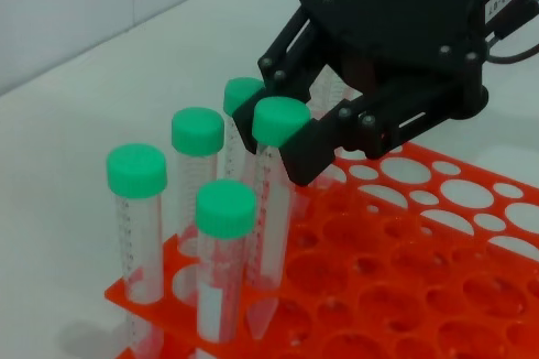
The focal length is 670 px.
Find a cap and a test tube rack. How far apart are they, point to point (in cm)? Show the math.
Cap: at (136, 169), depth ≈ 22.8 cm
Test tube rack: at (425, 297), depth ≈ 28.7 cm
Difference in the image plane ≈ 12.0 cm
Depth difference = 28.7 − 22.8 = 5.9 cm
Distance = √(difference in the image plane² + depth difference²) = √(12.0² + 5.9²) = 13.4 cm
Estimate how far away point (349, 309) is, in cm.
27.9
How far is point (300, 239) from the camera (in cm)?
32.8
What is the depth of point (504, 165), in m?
0.486
